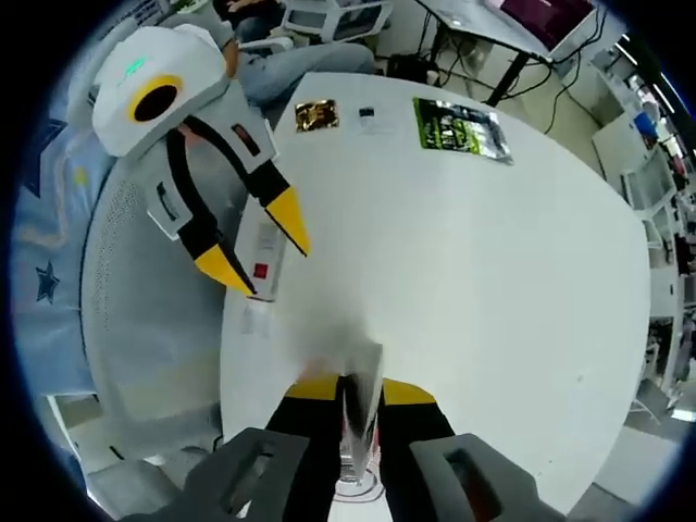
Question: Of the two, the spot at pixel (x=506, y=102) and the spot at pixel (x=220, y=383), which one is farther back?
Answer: The spot at pixel (x=506, y=102)

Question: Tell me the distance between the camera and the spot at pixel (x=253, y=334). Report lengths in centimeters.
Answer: 24.3 centimetres

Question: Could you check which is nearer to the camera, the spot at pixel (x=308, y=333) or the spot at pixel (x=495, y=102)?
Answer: The spot at pixel (x=308, y=333)

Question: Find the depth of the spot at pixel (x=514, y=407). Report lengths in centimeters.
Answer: 24.6 centimetres

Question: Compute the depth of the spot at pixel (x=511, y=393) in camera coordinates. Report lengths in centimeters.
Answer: 24.8 centimetres

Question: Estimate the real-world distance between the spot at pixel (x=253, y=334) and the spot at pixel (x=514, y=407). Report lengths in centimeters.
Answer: 38.1 centimetres

